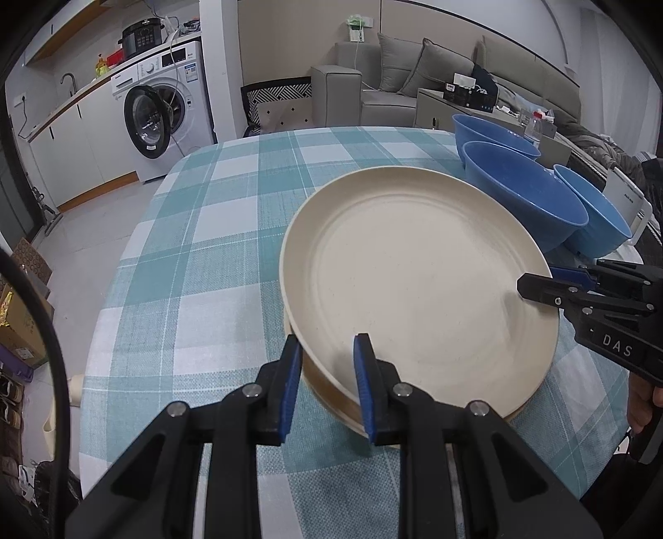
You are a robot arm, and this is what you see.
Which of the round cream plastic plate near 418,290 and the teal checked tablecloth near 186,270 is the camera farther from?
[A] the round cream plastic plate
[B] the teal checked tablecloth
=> B
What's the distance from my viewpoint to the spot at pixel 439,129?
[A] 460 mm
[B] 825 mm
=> B
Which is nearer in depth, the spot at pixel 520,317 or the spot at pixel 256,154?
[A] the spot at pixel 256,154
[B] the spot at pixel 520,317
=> B
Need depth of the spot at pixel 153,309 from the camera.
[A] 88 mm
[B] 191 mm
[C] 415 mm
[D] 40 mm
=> B
